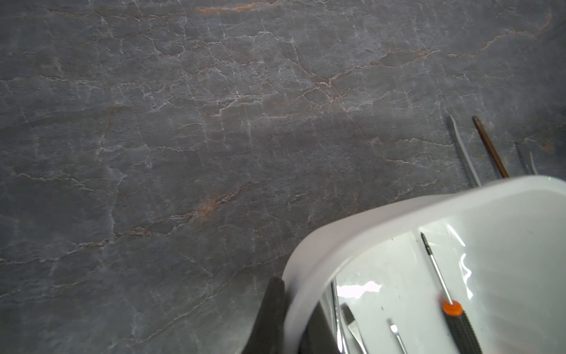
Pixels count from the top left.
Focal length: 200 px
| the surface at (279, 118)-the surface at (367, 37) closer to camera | The surface at (279, 118). |
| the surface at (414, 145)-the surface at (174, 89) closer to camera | The surface at (174, 89). |
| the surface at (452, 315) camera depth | 15.1 cm. |
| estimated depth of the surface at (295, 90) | 18.3 cm. |
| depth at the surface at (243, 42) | 18.3 cm. |
